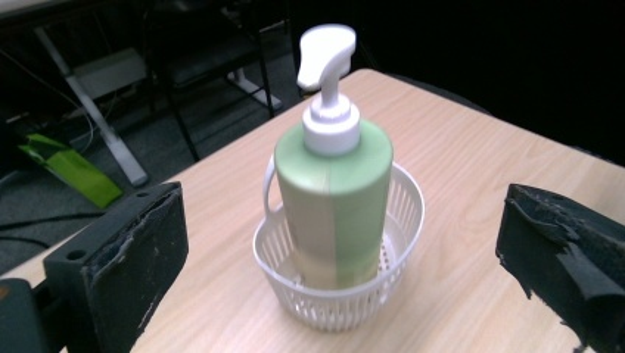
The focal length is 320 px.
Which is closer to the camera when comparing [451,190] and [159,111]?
[451,190]

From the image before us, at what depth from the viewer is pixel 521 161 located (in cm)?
44.1

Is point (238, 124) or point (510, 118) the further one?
point (238, 124)

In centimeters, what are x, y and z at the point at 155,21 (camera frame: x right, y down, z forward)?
(-47.9, -47.6, 96.9)

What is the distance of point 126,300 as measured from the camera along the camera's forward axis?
6.4 centimetres

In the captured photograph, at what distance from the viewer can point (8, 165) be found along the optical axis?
4.579ft

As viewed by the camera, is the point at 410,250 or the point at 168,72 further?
the point at 168,72

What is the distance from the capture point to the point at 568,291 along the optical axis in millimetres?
67

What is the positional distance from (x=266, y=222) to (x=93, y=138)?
176.4cm

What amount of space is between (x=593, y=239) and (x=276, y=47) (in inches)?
91.92

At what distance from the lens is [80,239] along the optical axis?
6.1 centimetres

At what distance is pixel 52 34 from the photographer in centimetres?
151.1

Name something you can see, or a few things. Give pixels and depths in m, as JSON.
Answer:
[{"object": "bottle", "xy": [335, 202], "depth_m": 0.207}]

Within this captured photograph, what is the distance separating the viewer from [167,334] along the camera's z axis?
32.0cm

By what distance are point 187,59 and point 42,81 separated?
92.1 cm

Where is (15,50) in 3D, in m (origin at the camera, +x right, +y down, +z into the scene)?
(-1.337, -0.569, 1.433)

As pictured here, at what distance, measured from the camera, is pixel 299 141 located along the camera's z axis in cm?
22.7

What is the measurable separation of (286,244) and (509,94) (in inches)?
46.29
